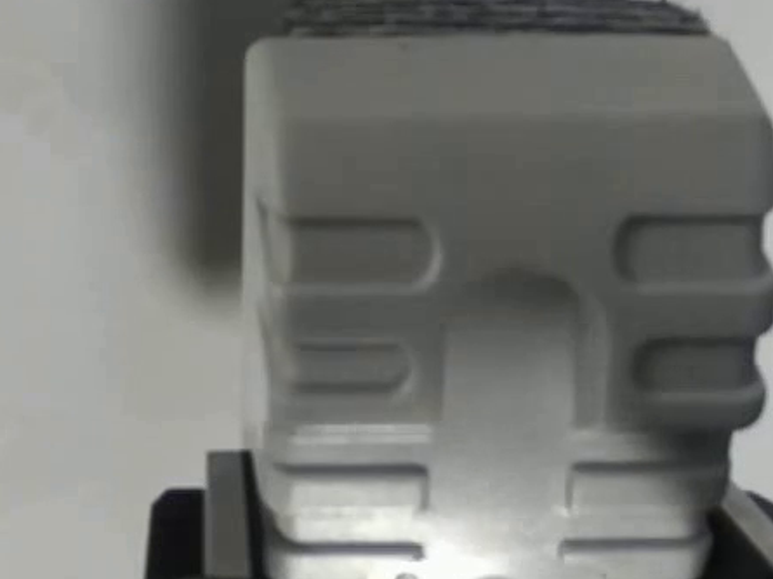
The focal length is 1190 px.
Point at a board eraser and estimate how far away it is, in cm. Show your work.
Position in the image: (515, 173)
Endpoints: (254, 389), (763, 389)
Span in pixels = 763 - 254 = 509 px
Real span ≈ 5.9 cm
Distance from the camera = focal length · real span / span in pixels = 1190 · 5.9 / 509 = 13.8 cm
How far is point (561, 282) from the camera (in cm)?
13.1
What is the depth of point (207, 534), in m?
0.144
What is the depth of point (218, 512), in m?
0.149
